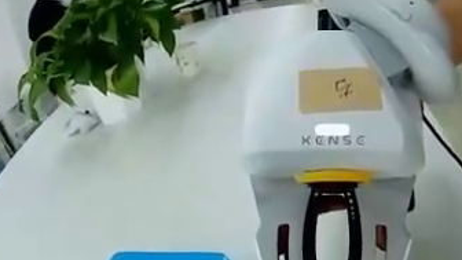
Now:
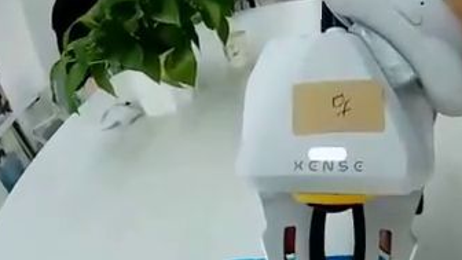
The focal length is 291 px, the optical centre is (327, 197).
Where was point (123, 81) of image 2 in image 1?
[82, 92]
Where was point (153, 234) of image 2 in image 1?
[86, 232]
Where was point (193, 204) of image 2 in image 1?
[119, 206]
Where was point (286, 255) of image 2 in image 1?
moved
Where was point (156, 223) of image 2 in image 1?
[90, 222]
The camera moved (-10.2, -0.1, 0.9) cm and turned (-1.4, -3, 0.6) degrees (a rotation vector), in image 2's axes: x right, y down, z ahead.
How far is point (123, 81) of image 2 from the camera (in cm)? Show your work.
Same point in image 1: (82, 92)
Lens distortion: too large to triangulate
Depth ≈ 43.4 cm
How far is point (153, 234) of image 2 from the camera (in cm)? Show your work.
Same point in image 1: (86, 232)
Lens distortion: too large to triangulate
Depth ≈ 30.0 cm
